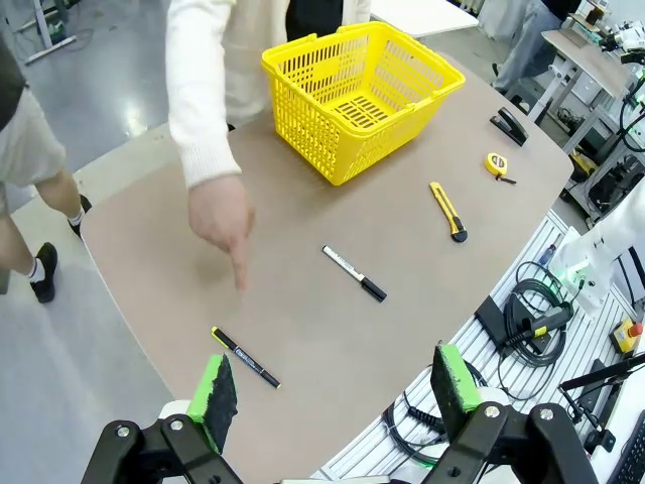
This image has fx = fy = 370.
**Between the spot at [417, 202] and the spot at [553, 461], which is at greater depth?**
the spot at [417, 202]

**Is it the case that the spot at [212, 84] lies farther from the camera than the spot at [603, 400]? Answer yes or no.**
no

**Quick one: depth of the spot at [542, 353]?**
75.6 cm

